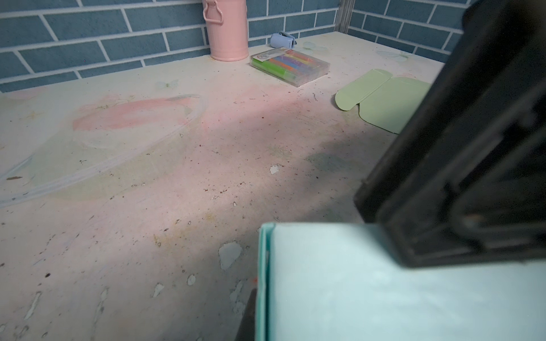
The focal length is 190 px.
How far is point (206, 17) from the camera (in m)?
0.40
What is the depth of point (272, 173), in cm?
21.6
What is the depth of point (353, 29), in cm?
66.8
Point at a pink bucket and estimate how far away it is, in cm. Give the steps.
Location: (224, 13)
Endpoints: (207, 31), (247, 29)
Apparent size = √((247 - 207)² + (31 - 29)²) = 40 px
Actual size ≈ 8.7 cm
Depth = focal length × actual size / apparent size = 190 × 8.7 / 40 = 41.3 cm
